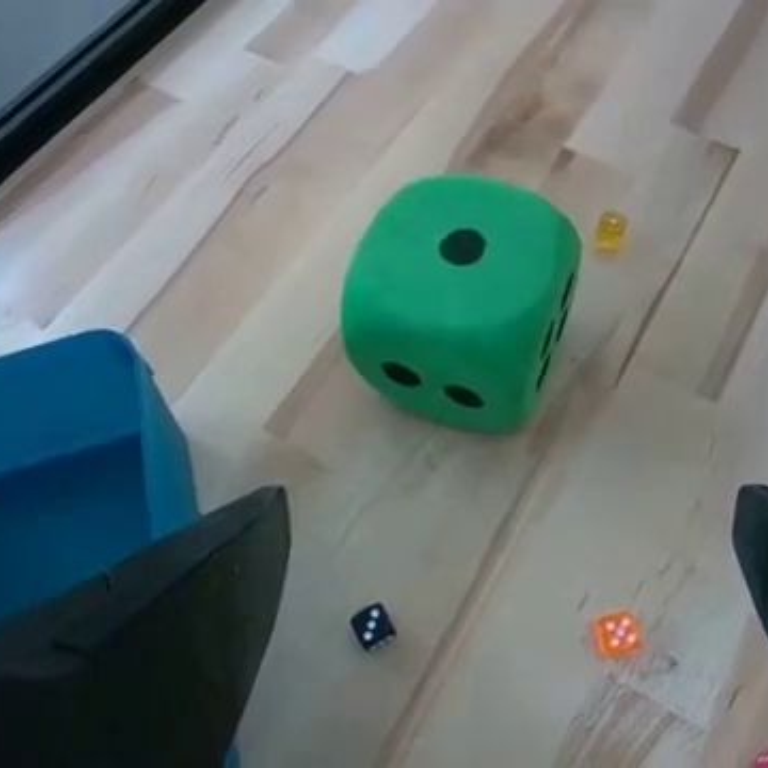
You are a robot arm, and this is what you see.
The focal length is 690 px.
Input: Relative to where the hand is now, is the orange die at (615, 626) left or right?
Output: right
Input: Do you know how far the fingertips are from the bright green die at (459, 284)?
Output: roughly 154mm
Input: How much approach distance remains between the fingertips and the orange die at (615, 626)?
Output: roughly 122mm
Input: Which way in the onboard image, up or down, gets the tool pointing at the orange die at (615, 626)?
Output: down
